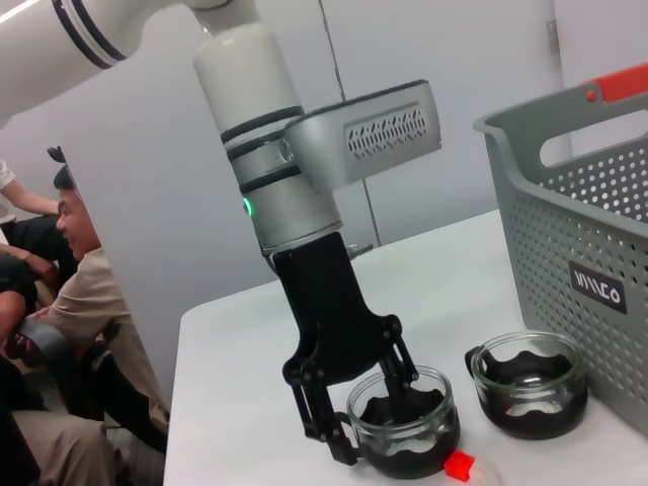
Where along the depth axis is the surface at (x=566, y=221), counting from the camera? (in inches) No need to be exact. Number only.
16
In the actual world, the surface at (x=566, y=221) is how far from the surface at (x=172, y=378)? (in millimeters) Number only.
717
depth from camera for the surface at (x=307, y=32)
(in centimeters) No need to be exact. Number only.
82
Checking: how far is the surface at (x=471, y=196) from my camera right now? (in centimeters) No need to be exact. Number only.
92
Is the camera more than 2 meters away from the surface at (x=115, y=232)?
No.
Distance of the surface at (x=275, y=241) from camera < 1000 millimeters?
Yes.
